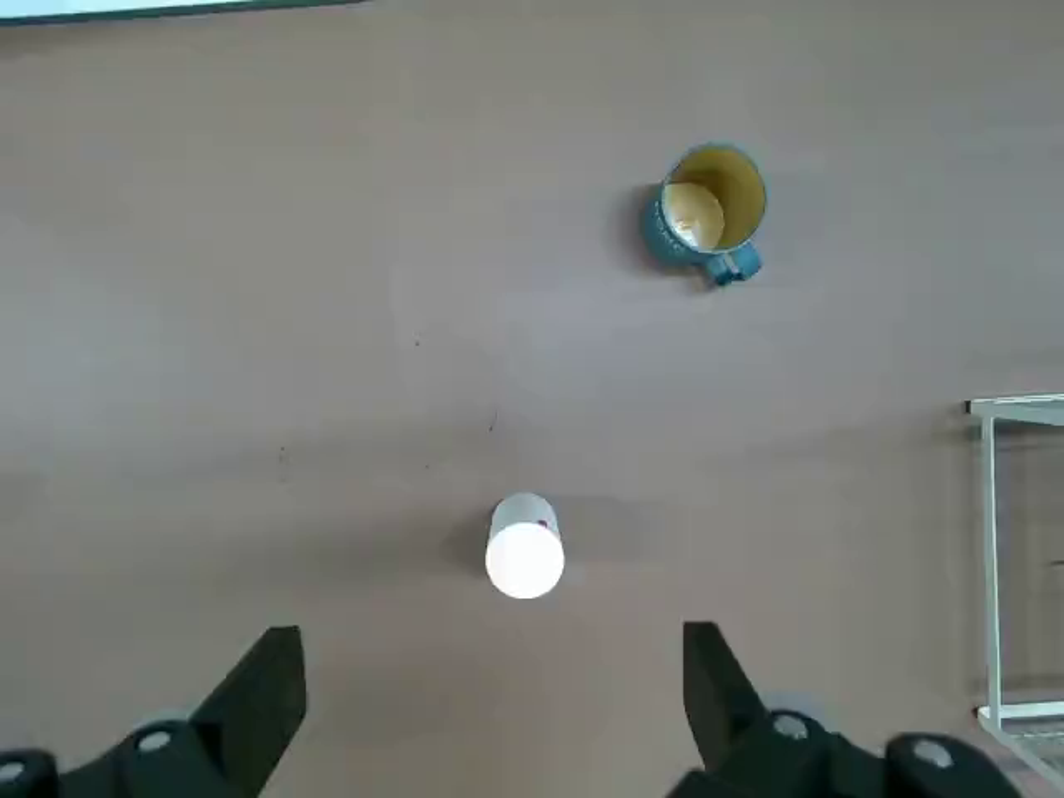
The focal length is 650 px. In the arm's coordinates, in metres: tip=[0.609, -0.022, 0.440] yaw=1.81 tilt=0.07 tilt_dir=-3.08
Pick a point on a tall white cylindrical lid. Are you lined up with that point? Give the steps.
Tall white cylindrical lid: at (526, 556)
Going straight down, the gripper lands at: (520, 440)
Gap right in the image ≈ 0.004 m
Gap up in the image ≈ -0.075 m
Image right, in the arm's axes = (cos(yaw), sin(yaw)) = (cos(1.81), sin(1.81)) = (-0.237, 0.972)
Image up, in the arm's axes = (-sin(yaw), cos(yaw)) = (-0.972, -0.237)
Move = gap right * image right + gap up * image up = 0.004 * (-0.237, 0.972) + (-0.075) * (-0.972, -0.237) = (0.072, 0.022) m
Goal = tip + move = (0.609, -0.022) + (0.072, 0.022) = (0.681, 0.000) m
Length of the move = sqrt(0.072^2 + 0.022^2) = 0.075 m
Lined up (within 0.02 m)? 0.075 >= 0.02, so no
